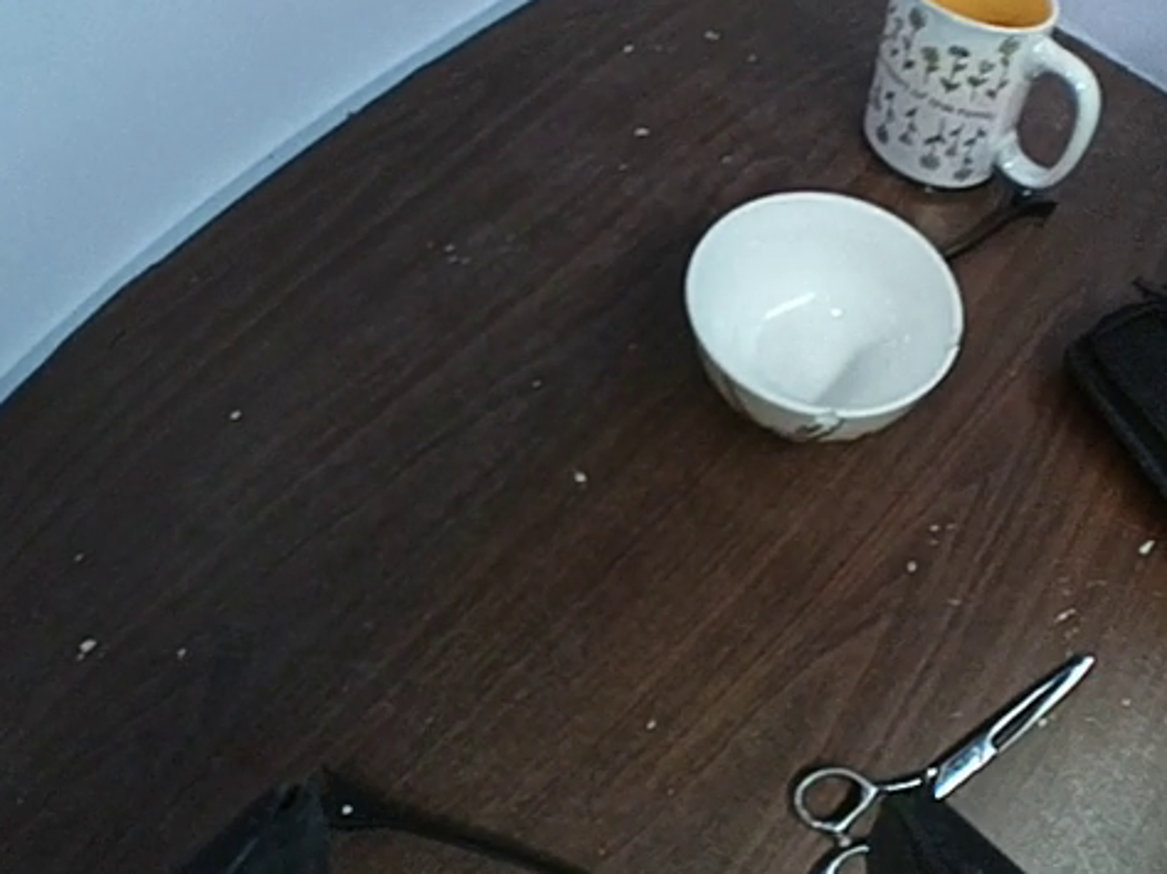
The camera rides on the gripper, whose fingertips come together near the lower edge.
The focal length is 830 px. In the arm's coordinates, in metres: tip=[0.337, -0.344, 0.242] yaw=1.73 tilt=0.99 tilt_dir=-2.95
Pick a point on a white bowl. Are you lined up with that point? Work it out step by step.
White bowl: at (822, 319)
Going straight down, the gripper lands at: (628, 866)
Gap right in the image: about 0.094 m
Gap up in the image: about 0.232 m
Image right, in the arm's axes = (cos(yaw), sin(yaw)) = (cos(1.73), sin(1.73)) = (-0.159, 0.987)
Image up, in the arm's axes = (-sin(yaw), cos(yaw)) = (-0.987, -0.159)
Move = gap right * image right + gap up * image up = 0.094 * (-0.159, 0.987) + 0.232 * (-0.987, -0.159) = (-0.244, 0.056) m
New position = tip + move = (0.337, -0.344) + (-0.244, 0.056) = (0.093, -0.288) m
Distance to move = sqrt((-0.244)^2 + 0.056^2) = 0.250 m
Lined up (within 0.02 m)? 0.250 >= 0.02, so no
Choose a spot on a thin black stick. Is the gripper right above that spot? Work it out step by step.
Thin black stick: at (460, 838)
Going straight down, the gripper lands at: (628, 866)
Gap right in the image: about -0.065 m
Gap up in the image: about 0.009 m
Image right, in the arm's axes = (cos(yaw), sin(yaw)) = (cos(1.73), sin(1.73)) = (-0.159, 0.987)
Image up, in the arm's axes = (-sin(yaw), cos(yaw)) = (-0.987, -0.159)
Move = gap right * image right + gap up * image up = -0.065 * (-0.159, 0.987) + 0.009 * (-0.987, -0.159) = (0.001, -0.066) m
New position = tip + move = (0.337, -0.344) + (0.001, -0.066) = (0.338, -0.410) m
Distance to move = sqrt(0.001^2 + (-0.066)^2) = 0.066 m
Lined up (within 0.02 m)? 0.066 >= 0.02, so no
